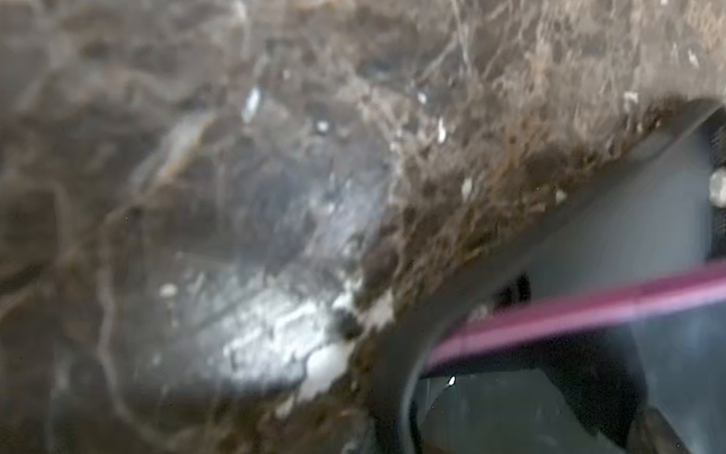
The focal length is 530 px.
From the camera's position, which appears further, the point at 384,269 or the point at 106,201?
the point at 384,269

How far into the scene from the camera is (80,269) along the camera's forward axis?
7.8 cm

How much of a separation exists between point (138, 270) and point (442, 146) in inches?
2.09

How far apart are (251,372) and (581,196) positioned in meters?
0.08

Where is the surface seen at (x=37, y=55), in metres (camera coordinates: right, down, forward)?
(-0.036, -0.019, 0.070)

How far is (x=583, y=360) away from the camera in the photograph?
95 millimetres

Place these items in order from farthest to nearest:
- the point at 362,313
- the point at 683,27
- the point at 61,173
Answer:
the point at 683,27 > the point at 362,313 > the point at 61,173

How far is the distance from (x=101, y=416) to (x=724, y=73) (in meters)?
0.20

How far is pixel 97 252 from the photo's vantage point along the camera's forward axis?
0.08 metres

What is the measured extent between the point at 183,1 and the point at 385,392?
6.7cm

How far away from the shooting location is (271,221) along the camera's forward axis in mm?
89

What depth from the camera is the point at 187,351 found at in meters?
0.09

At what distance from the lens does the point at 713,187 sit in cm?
17.1

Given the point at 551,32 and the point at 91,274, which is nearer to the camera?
the point at 91,274

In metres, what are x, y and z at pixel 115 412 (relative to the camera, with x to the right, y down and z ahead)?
(-0.030, 0.022, 0.084)

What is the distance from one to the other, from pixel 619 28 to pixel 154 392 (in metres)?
0.13

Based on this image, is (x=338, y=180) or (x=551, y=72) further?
(x=551, y=72)

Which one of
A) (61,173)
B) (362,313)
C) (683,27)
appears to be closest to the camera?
(61,173)

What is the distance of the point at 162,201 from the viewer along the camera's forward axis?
8.0cm

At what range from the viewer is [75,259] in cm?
7.7

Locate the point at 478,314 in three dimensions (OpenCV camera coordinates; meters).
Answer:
(0.024, 0.016, 0.107)

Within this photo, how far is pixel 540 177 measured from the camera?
0.12 meters
